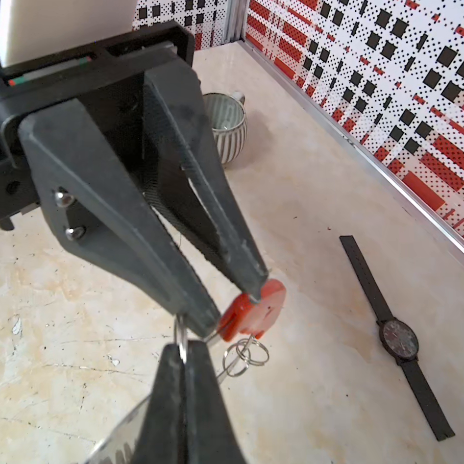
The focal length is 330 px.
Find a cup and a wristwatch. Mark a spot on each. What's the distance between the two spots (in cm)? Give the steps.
Cup: at (225, 111), depth ≈ 52.5 cm
Wristwatch: at (399, 338), depth ≈ 37.5 cm
Difference across the image ≈ 32.6 cm
Depth difference = 52.5 - 37.5 = 15.0 cm
Distance = √(difference across the image² + depth difference²) = √(32.6² + 15.0²) = 35.9 cm
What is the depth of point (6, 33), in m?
0.100
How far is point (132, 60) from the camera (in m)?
0.123
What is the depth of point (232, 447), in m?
0.060
